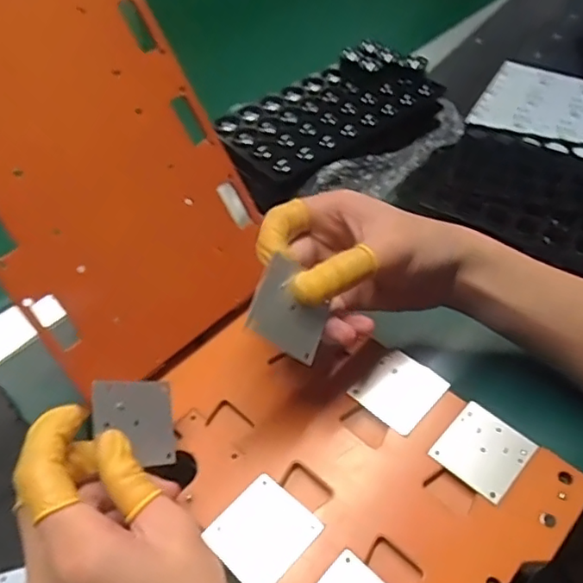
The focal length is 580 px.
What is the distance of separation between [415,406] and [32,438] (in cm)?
21.3

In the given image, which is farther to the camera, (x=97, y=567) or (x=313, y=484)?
(x=313, y=484)

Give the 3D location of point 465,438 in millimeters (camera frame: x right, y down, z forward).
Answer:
(101, 86, 334)

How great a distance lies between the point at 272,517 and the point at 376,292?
0.477 feet

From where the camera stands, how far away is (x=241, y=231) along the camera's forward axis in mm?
386

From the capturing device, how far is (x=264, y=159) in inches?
17.61

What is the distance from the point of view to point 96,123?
1.097ft

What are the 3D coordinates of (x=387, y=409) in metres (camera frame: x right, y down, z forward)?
(0.058, 0.071, 0.347)

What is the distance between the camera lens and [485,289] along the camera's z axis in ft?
1.155

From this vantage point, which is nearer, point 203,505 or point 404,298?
point 203,505

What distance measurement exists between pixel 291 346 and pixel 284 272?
3.9 centimetres

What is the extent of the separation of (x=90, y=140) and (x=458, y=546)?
299 millimetres

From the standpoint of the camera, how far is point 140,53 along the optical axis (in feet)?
1.131

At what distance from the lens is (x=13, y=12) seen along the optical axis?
309 millimetres

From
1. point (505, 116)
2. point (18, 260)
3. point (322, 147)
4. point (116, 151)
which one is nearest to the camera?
point (18, 260)

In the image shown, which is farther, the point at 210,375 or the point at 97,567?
the point at 210,375

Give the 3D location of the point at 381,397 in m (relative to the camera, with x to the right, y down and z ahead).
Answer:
(0.055, 0.065, 0.353)

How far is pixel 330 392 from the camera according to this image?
357mm

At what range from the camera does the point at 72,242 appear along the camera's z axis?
0.327 meters

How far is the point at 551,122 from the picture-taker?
59.1cm

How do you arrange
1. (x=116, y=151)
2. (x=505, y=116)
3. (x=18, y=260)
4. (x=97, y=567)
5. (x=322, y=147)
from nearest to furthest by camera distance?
(x=97, y=567) < (x=18, y=260) < (x=116, y=151) < (x=322, y=147) < (x=505, y=116)

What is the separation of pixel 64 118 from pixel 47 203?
0.050 meters

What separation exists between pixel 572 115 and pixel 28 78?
0.509 meters
